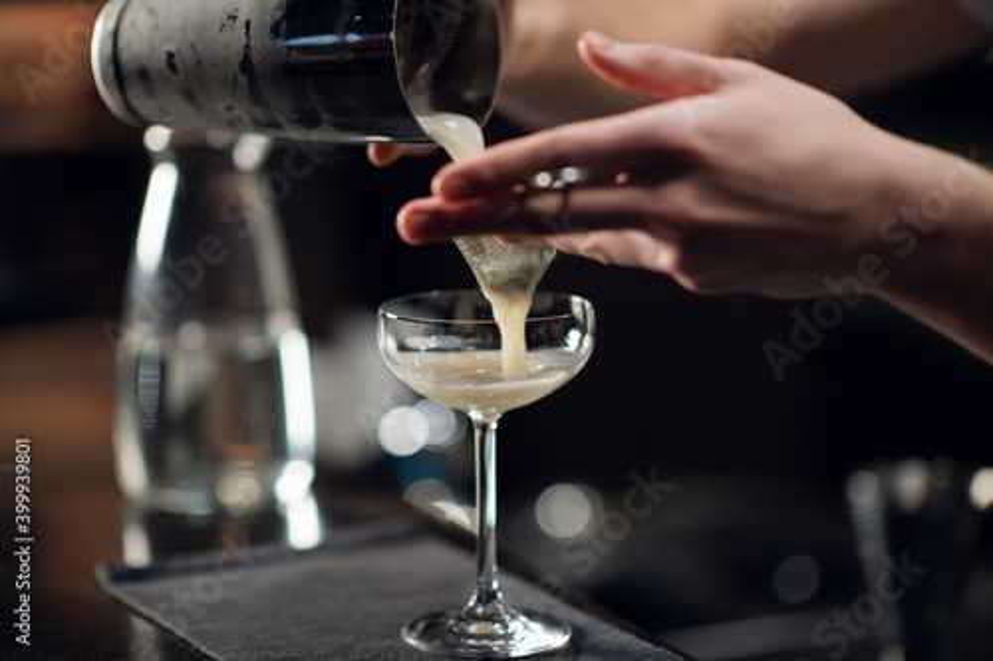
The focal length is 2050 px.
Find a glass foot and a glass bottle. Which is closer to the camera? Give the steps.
Glass foot: at (487, 634), depth ≈ 85.0 cm
Glass bottle: at (213, 338), depth ≈ 107.2 cm
Compare the depths: 85.0 < 107.2
Closer: glass foot
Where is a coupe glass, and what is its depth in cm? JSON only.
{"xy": [485, 390], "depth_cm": 86.6}
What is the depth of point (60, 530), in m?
1.03
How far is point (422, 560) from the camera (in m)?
0.96
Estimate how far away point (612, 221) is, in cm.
76.6
